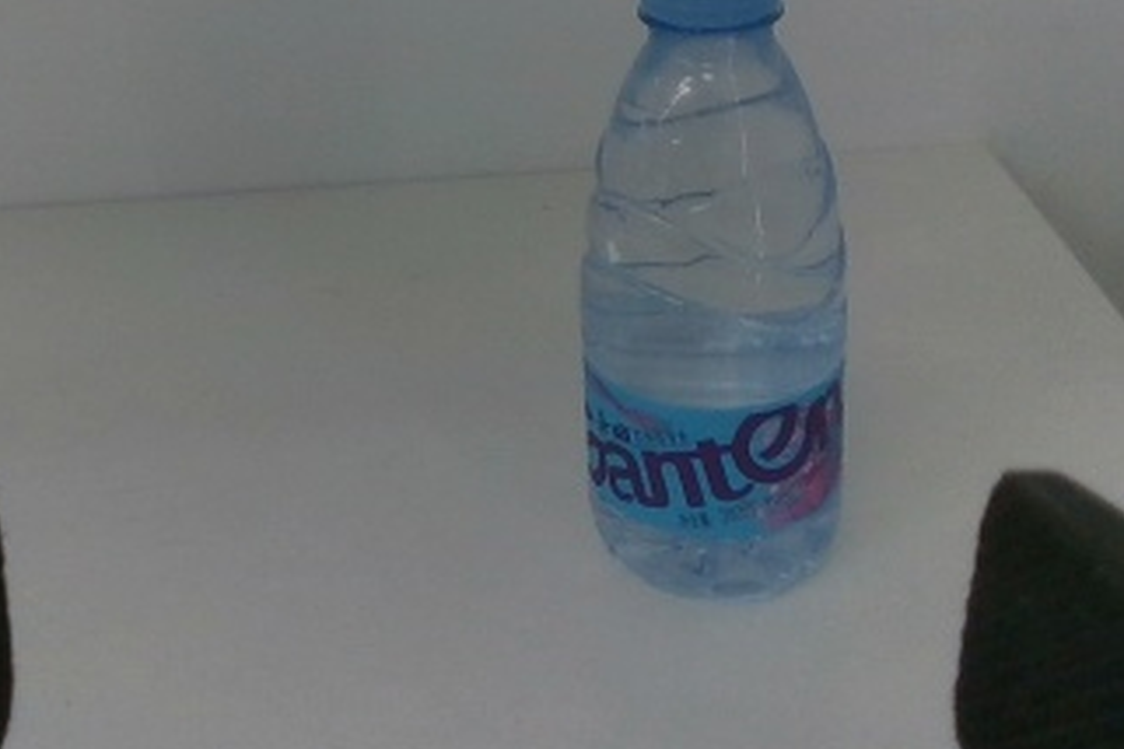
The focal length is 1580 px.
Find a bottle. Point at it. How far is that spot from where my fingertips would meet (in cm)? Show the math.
Where the fingertips would meet: pixel (491, 594), depth ≈ 11.9 cm
Bottle: pixel (719, 243), depth ≈ 36.7 cm
Ahead = object depth − fingertip depth = 36.7 − 11.9 = 24.8 cm
Right of the fingertips ≈ 6.7 cm
Down from the fingertips ≈ -1.5 cm
Straight-line distance = √(ahead² + right² + down²) = √(24.8² + 6.7² + (-1.5)²) = 25.7 cm
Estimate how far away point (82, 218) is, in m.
0.655
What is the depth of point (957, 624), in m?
0.398
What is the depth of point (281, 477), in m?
0.473
